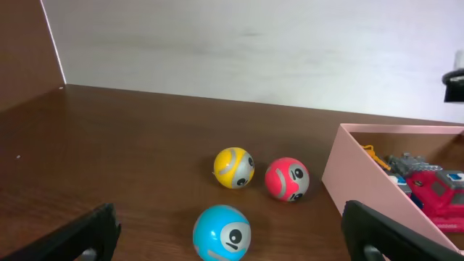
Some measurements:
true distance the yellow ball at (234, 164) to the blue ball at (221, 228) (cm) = 11.0
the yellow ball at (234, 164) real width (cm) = 5.6
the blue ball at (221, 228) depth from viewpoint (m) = 0.220
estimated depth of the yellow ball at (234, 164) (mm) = 319
